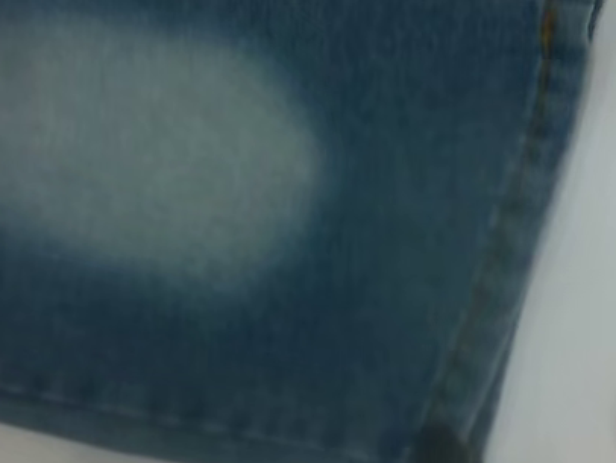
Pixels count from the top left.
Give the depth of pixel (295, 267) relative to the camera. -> Around 34 cm.
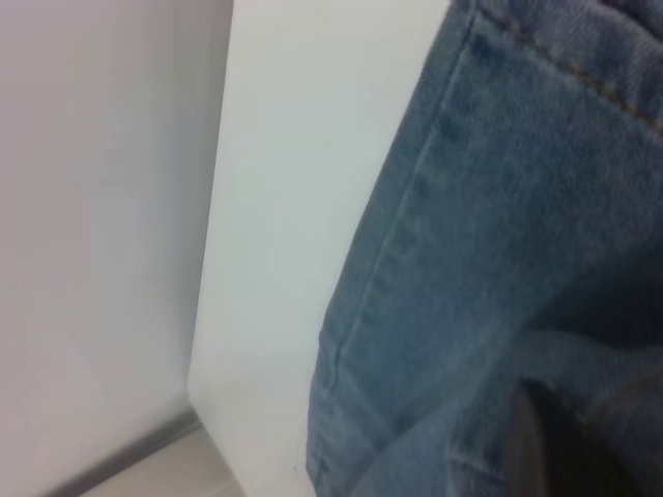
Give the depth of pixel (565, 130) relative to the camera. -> Around 17 cm.
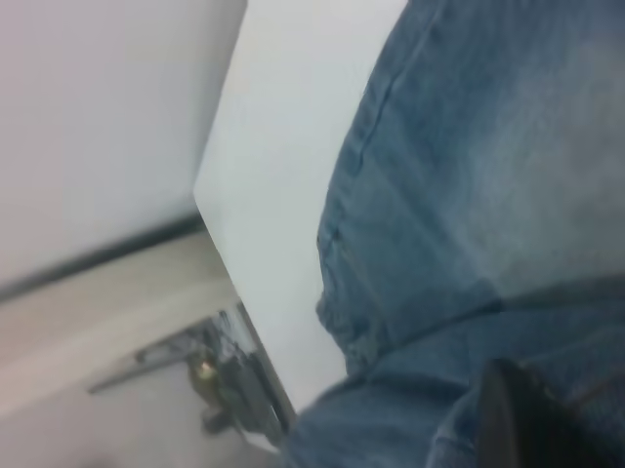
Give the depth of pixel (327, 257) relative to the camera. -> Around 51 cm.
